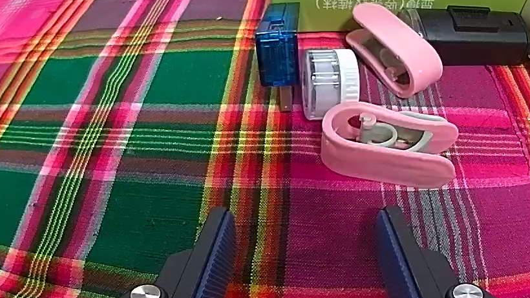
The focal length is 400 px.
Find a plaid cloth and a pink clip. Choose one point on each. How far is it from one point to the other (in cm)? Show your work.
Plaid cloth: at (66, 141), depth ≈ 15.2 cm
Pink clip: at (396, 54), depth ≈ 15.7 cm
Offset in the image plane ≈ 14.6 cm
Depth offset = 15.7 − 15.2 = 0.5 cm
Straight-line distance = √(offset in the image plane² + depth offset²) = √(14.6² + 0.5²) = 14.6 cm
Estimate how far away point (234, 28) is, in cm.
20.4
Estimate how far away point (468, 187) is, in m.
0.135
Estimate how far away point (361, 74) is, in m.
0.178
